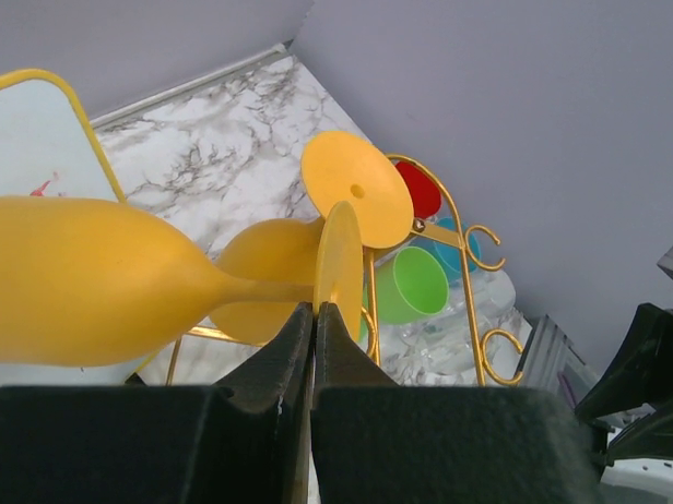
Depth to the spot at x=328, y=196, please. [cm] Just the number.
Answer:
22.3
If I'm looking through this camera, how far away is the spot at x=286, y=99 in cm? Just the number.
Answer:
74.5
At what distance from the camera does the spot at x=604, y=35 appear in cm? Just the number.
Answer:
57.2
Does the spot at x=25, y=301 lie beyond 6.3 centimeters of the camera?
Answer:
Yes
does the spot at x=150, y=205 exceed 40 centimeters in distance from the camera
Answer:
Yes
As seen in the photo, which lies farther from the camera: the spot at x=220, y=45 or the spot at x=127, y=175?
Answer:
spot at x=220, y=45
